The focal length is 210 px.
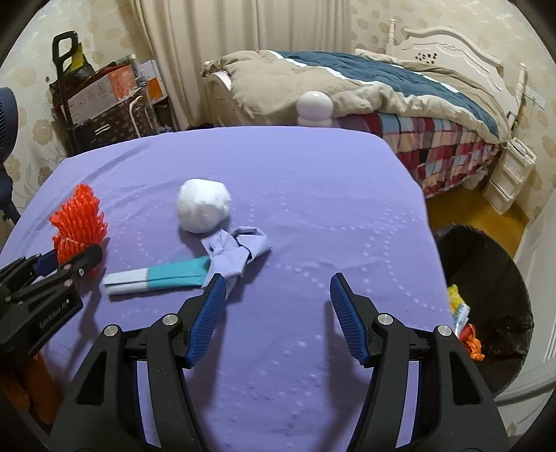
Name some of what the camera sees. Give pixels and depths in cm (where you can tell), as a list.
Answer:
- flat teal-and-white packet [156, 278]: 13.3 cm
- crumpled lilac cloth scrap [240, 252]: 13.7 cm
- black-lined waste bin [493, 278]
- white wadded ball [203, 205]: 14.3 cm

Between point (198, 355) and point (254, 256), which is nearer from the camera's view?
point (198, 355)

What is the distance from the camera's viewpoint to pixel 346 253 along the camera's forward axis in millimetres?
150

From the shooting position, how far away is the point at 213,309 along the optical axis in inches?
3.56

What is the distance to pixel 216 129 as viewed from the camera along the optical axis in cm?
31.2

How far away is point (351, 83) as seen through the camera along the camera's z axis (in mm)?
353

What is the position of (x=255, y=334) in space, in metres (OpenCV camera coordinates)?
(-0.014, 0.066, 0.116)

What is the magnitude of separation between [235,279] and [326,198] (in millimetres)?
108

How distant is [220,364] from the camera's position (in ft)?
0.339

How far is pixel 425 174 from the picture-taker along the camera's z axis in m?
0.613

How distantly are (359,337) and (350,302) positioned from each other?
2.2 centimetres

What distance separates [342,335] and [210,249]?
102 mm

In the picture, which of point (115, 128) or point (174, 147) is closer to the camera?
point (174, 147)

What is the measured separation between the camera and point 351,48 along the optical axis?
1.659 m

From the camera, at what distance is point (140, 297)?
5.17 inches

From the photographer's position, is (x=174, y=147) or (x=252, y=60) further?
(x=252, y=60)

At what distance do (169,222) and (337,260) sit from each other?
0.149 meters

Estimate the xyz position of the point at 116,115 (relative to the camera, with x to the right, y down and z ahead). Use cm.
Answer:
(-78.1, -52.2, 71.4)
